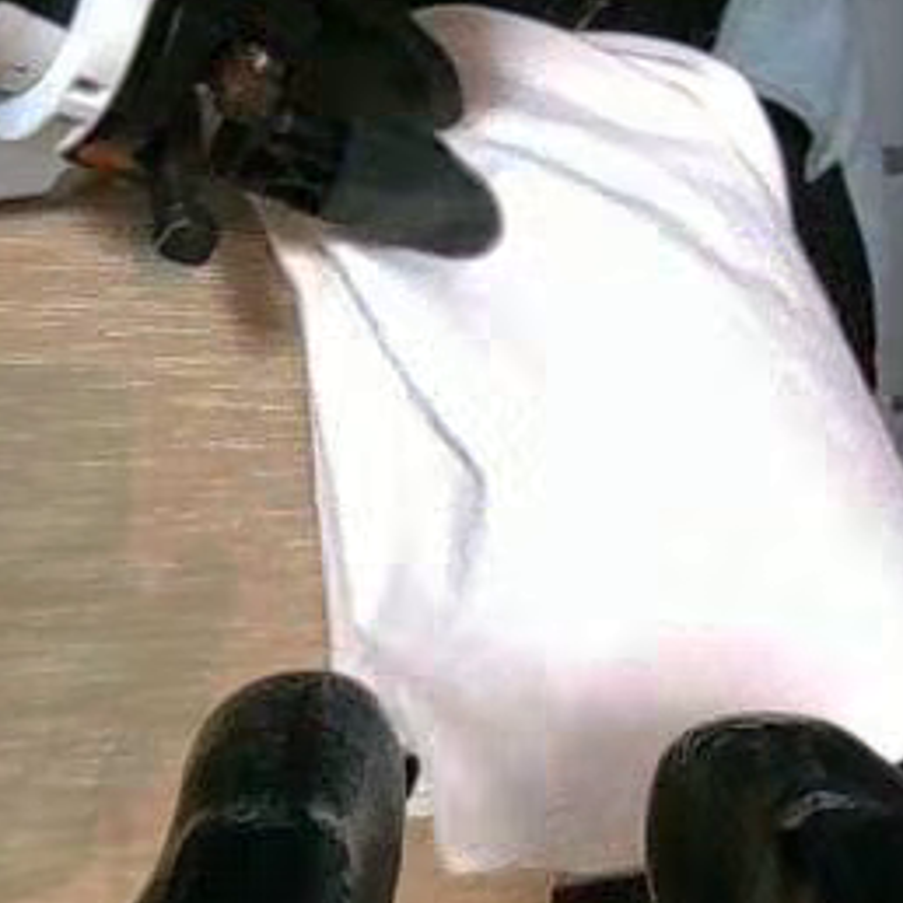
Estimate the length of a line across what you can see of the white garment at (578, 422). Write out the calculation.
True size ≈ 14.1 cm
Opposite edges: (322, 537), (830, 311)
Size in pixels = √((830 − 322)² + (537 − 311)²) = 556 px
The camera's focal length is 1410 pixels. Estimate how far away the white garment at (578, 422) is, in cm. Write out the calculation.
Depth = focal length × true size / size in pixels = 1410 × 14.1 / 556 = 35.8 cm
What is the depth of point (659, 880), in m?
0.101
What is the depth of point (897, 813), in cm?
8.0
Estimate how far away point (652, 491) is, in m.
0.348
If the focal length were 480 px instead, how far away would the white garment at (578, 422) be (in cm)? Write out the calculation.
Depth = focal length × true size / size in pixels = 480 × 14.1 / 556 = 12.2 cm
